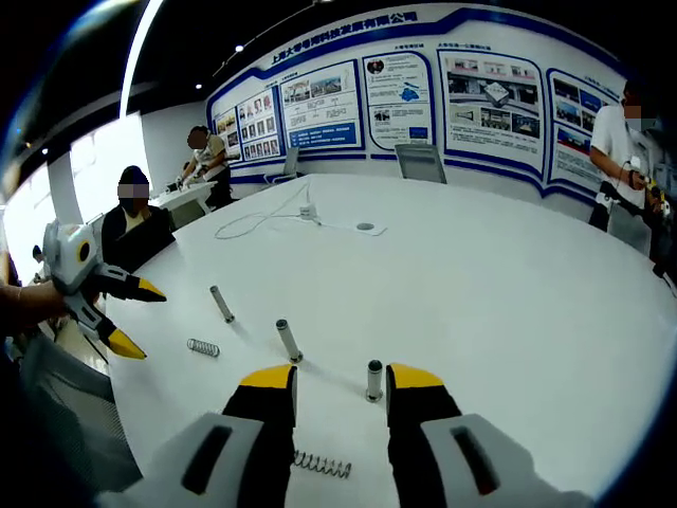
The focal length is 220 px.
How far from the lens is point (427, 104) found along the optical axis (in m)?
1.540

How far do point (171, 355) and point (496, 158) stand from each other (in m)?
2.266

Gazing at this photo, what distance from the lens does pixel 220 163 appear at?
2166 millimetres

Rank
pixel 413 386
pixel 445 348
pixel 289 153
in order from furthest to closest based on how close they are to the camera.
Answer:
pixel 289 153
pixel 445 348
pixel 413 386

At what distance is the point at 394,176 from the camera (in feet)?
7.089

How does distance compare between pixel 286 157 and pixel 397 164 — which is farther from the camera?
pixel 286 157

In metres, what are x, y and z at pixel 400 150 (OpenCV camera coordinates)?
(0.370, -0.712, 1.268)

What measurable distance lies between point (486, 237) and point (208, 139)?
9.019 feet

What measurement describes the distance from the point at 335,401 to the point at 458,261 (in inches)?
12.15

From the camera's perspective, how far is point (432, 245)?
1.377 feet

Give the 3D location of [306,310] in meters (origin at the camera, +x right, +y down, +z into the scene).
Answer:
(-0.050, 0.066, 0.296)

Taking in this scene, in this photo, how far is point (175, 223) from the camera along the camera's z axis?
80.02 inches

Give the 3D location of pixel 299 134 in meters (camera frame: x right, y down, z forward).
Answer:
(-0.551, -1.636, 2.502)

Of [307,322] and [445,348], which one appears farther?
[307,322]

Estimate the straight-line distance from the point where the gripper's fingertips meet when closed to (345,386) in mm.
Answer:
92

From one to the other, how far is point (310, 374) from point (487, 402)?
0.185 meters

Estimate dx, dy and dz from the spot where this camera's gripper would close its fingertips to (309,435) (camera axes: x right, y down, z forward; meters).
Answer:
(-0.033, 0.091, 0.025)

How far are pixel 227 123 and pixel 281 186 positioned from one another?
3.507 m

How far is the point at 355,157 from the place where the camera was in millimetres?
2280

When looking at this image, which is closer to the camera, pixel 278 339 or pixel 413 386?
pixel 413 386

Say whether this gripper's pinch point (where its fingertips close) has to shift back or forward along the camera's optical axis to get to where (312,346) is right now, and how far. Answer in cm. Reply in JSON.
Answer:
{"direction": "forward", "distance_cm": 11.7}

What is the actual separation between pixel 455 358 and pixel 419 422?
176mm

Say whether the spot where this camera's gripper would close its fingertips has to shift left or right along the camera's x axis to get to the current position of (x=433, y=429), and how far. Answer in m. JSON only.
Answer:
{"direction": "right", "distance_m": 0.028}

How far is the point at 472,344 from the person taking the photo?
0.215 meters

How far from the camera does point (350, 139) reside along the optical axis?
7.166 ft

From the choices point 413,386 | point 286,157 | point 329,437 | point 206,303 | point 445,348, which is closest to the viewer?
point 413,386

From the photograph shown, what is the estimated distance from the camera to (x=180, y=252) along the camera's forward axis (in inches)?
20.20
